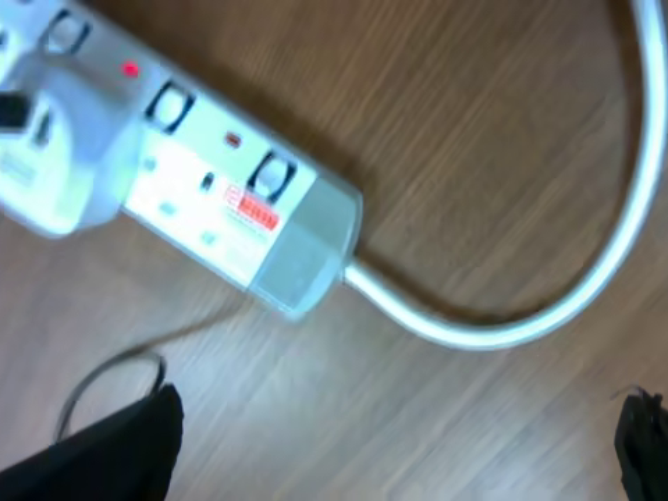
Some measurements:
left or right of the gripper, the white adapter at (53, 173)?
left
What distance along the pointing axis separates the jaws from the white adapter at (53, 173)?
10 cm
